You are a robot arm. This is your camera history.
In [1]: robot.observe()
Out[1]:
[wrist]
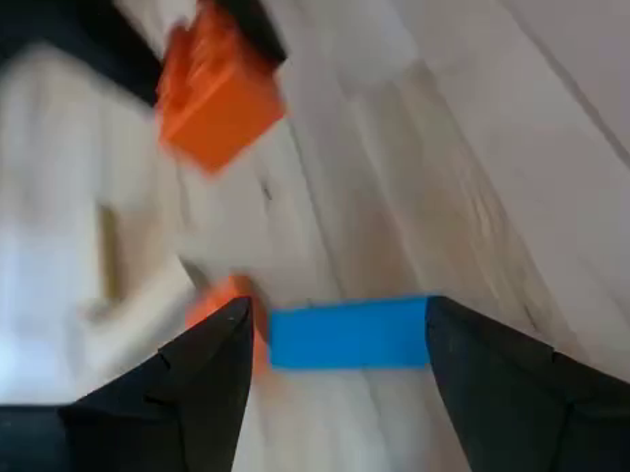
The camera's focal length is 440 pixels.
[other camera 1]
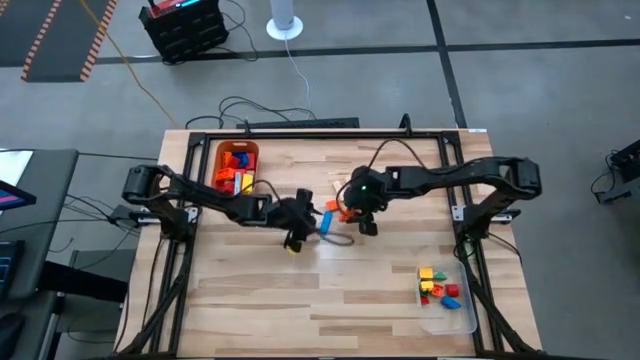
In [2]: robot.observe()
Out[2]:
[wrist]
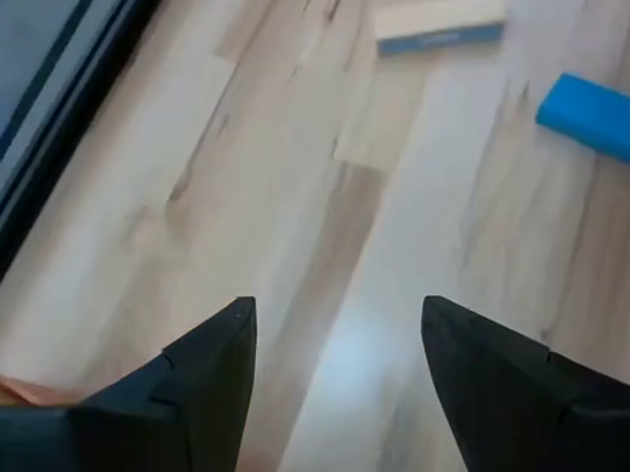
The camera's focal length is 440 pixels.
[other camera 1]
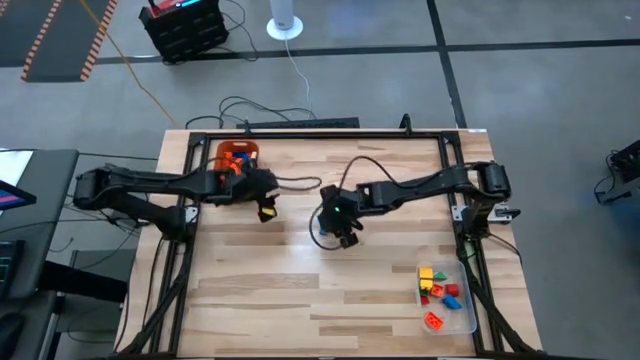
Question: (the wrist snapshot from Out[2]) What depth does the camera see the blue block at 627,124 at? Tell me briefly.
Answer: 21.9 centimetres or so.

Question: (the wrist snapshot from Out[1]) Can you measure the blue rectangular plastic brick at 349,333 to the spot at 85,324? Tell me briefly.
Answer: It comes to 17.8 centimetres.

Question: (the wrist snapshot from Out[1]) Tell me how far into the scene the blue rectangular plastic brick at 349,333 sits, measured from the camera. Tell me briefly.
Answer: 17.3 centimetres or so.

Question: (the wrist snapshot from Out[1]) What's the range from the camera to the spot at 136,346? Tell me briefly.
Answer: Maybe 23.8 centimetres.

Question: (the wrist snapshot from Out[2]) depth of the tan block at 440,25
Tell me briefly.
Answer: About 26.9 centimetres.

